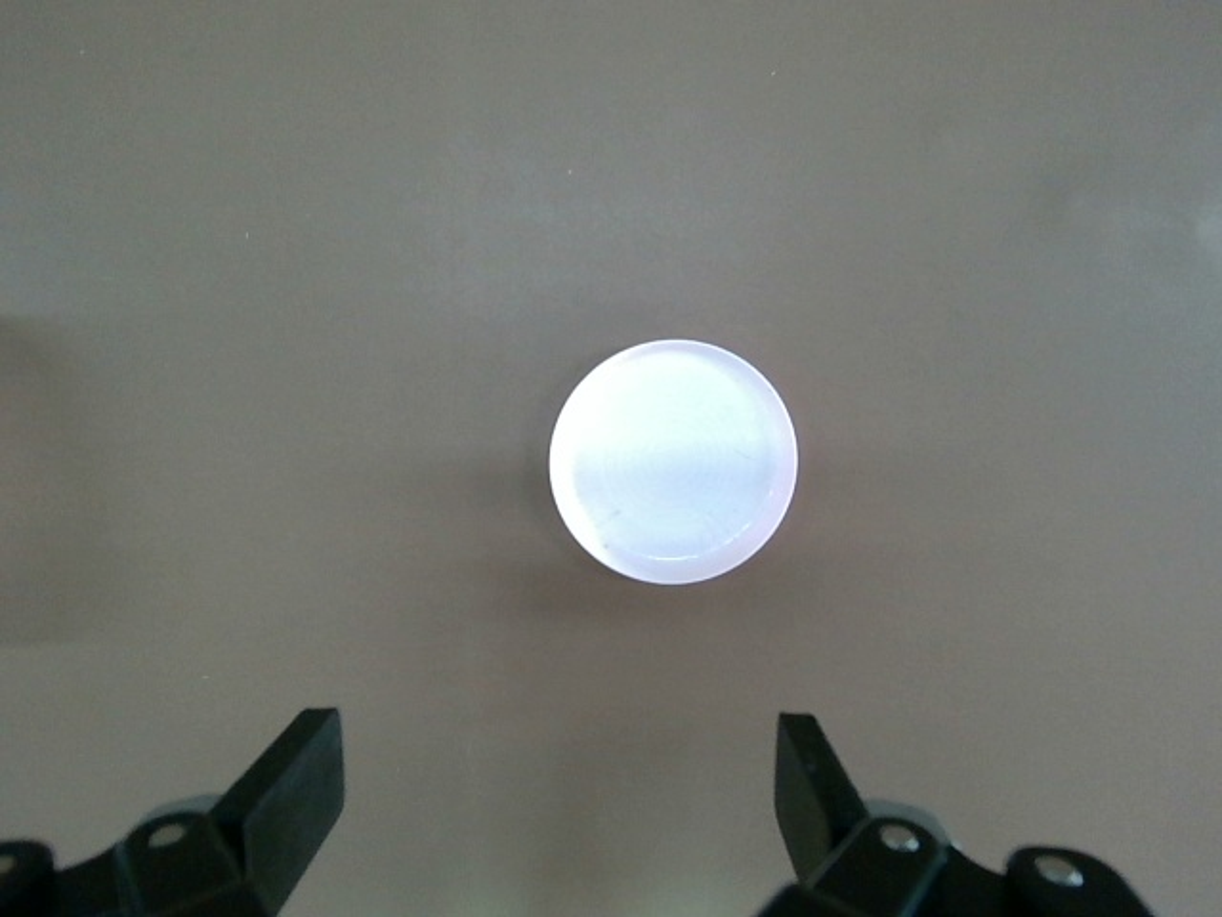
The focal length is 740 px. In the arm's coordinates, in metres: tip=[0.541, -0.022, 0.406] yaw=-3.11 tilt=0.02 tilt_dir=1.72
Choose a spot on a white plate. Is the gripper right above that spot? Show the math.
White plate: at (673, 440)
Where the gripper would land: (594, 465)
Offset right in the picture: about 0.060 m
Offset up in the picture: about 0.018 m
Picture right, in the arm's axes = (cos(yaw), sin(yaw)) = (cos(-3.11), sin(-3.11)) = (-1.000, -0.032)
Picture up, in the arm's axes = (-sin(yaw), cos(yaw)) = (0.032, -1.000)
Move = offset right * picture right + offset up * picture up = 0.060 * (-1.000, -0.032) + 0.018 * (0.032, -1.000) = (-0.059, -0.020) m
Target = tip + move = (0.541, -0.022) + (-0.059, -0.020) = (0.482, -0.042) m
Length of the move = sqrt((-0.059)^2 + (-0.020)^2) = 0.062 m
Lined up (within 0.02 m)? 0.062 >= 0.02, so no
